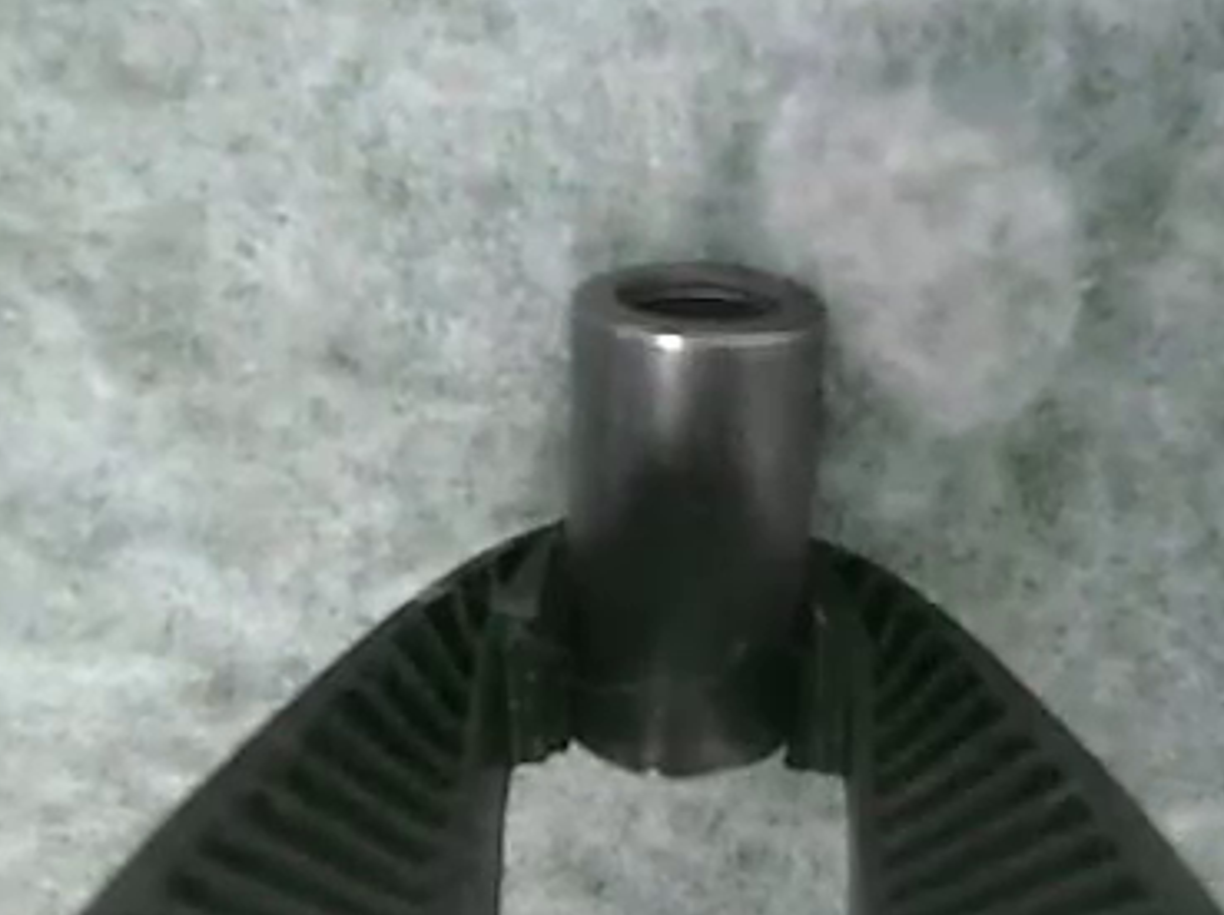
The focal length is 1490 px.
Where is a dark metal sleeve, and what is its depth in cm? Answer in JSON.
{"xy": [694, 356], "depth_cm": 10.7}
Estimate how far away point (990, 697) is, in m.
0.106
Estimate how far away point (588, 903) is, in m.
0.134
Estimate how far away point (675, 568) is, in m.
0.111
